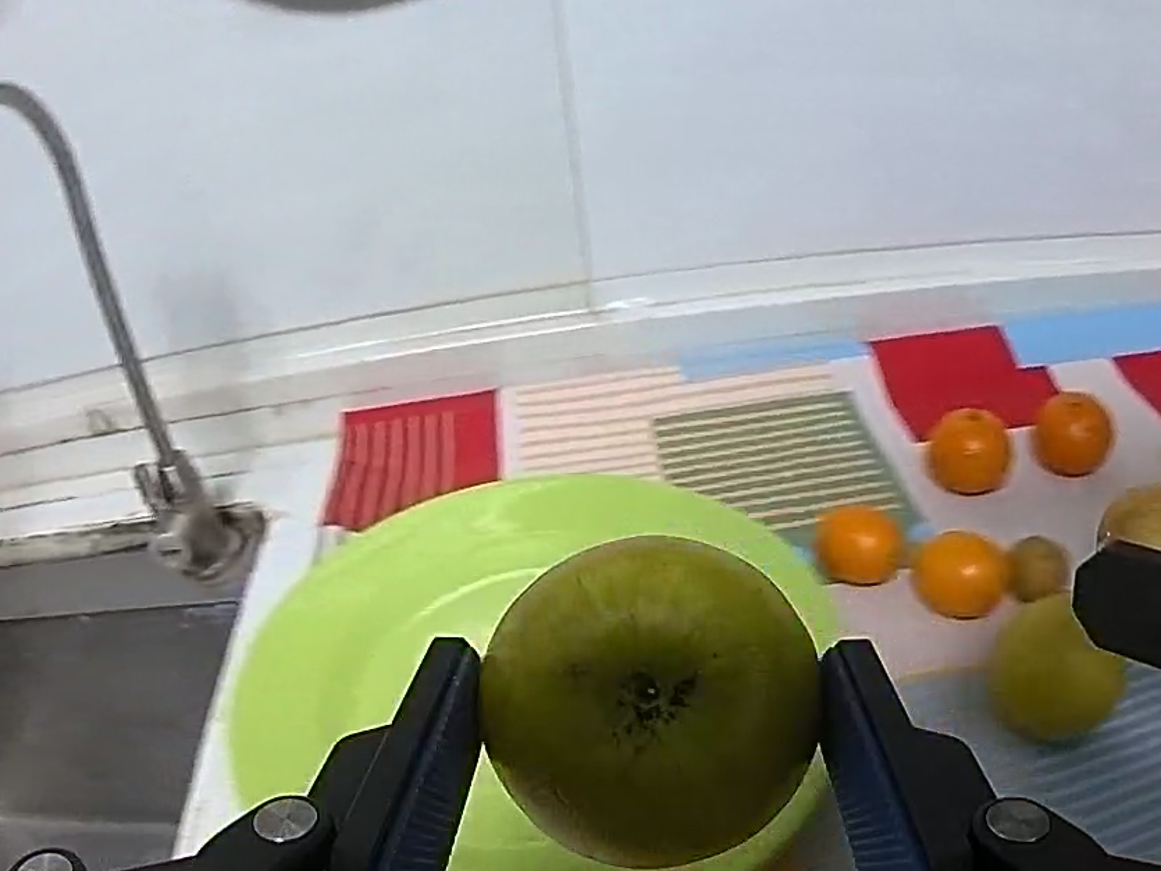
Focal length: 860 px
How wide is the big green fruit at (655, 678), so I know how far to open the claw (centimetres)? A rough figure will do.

5 cm

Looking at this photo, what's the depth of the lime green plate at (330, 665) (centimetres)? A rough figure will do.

30 cm

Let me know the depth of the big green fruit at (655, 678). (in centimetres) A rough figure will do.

11 cm

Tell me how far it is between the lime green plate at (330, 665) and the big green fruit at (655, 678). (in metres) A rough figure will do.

0.24 m

